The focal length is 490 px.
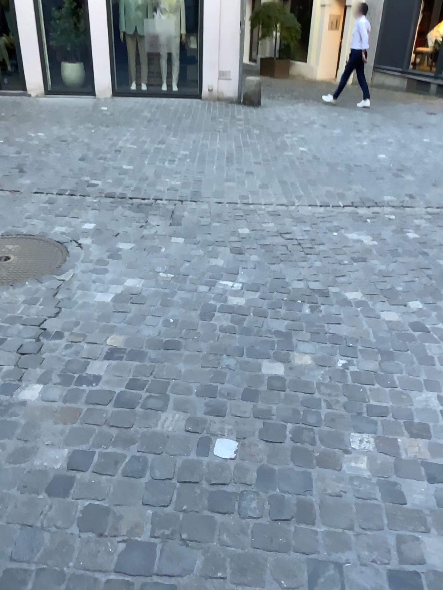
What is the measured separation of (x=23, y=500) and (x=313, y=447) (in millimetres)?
969

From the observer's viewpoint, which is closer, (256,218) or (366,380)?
(366,380)

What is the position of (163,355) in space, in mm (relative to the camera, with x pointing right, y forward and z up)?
(-256, 2225, -300)

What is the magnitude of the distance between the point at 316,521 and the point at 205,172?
4.00 m

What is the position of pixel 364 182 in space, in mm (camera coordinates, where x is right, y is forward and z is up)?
(1403, 4805, 1039)

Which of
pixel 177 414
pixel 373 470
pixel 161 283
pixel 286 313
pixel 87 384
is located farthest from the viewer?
pixel 161 283

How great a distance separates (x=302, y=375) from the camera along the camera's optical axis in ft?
6.98

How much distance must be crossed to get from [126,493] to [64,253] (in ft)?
6.50

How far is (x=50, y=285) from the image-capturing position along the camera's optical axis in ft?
9.10

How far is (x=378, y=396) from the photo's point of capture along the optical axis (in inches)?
79.3

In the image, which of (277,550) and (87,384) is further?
(87,384)

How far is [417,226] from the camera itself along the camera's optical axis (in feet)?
12.6

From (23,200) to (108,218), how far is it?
0.87 m

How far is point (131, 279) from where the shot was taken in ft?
9.44

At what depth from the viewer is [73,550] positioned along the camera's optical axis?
137 centimetres

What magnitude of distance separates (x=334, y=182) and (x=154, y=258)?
239 centimetres

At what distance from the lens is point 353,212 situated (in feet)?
13.4

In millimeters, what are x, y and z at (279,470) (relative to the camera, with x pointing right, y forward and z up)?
(196, 1646, -607)

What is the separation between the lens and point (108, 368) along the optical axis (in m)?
2.12

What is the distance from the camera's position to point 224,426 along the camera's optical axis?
6.01 ft

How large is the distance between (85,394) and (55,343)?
0.41m

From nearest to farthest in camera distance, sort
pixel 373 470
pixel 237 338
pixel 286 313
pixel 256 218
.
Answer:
pixel 373 470 < pixel 237 338 < pixel 286 313 < pixel 256 218

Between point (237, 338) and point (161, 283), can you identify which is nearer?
point (237, 338)
